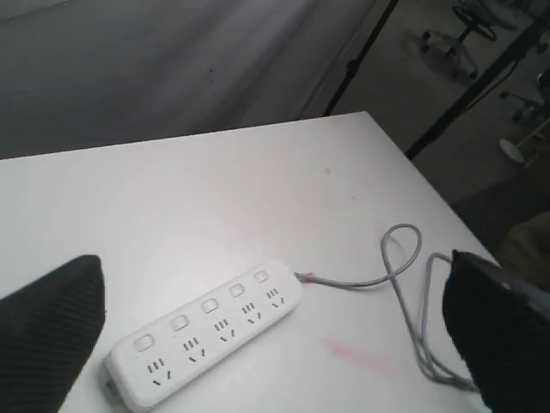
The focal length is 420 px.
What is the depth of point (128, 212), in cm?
54.4
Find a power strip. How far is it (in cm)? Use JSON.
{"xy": [155, 360], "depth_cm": 41.8}
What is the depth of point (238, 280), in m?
0.524
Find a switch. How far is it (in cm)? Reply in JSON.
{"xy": [146, 342], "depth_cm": 42.6}
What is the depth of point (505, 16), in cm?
376.5
